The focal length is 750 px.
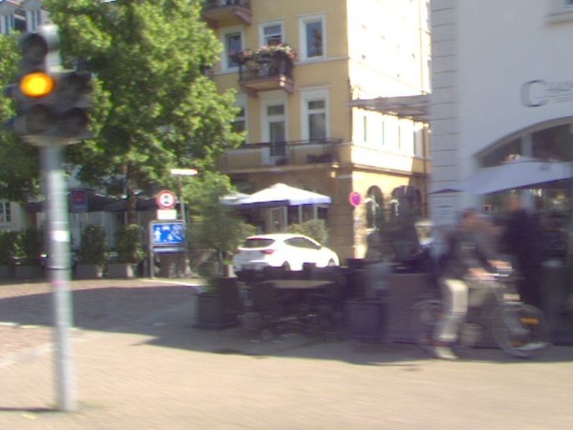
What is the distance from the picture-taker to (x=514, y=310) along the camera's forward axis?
27.5ft

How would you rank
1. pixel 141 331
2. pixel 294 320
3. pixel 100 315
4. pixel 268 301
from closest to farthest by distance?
pixel 268 301
pixel 141 331
pixel 294 320
pixel 100 315

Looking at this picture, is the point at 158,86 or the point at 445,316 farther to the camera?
the point at 158,86

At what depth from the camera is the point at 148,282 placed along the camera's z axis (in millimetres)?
23751

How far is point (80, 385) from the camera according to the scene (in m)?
8.25

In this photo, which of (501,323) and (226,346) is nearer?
(501,323)

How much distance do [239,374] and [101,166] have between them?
20.6 metres

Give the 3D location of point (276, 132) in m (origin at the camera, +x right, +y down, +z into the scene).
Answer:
(-0.36, -3.56, 34.51)

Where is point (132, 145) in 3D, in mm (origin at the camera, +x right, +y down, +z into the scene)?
(-4768, -2096, 24937)

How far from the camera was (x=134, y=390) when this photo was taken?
309 inches

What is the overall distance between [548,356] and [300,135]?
25.2 metres

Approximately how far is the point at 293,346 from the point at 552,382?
13.7 feet

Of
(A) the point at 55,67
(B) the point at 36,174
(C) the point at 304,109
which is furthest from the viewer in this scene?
(C) the point at 304,109

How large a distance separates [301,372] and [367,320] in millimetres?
2017

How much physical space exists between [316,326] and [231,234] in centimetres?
203

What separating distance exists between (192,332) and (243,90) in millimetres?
23622

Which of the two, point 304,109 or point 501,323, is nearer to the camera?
point 501,323

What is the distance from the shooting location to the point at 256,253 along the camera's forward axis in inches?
928

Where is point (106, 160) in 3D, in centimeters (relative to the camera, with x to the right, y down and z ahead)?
(-545, -161, 2450)

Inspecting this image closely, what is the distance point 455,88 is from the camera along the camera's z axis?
13.7 metres

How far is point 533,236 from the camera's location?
351 inches

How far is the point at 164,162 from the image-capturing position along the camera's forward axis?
2654 cm

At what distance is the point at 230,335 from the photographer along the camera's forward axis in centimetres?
1180
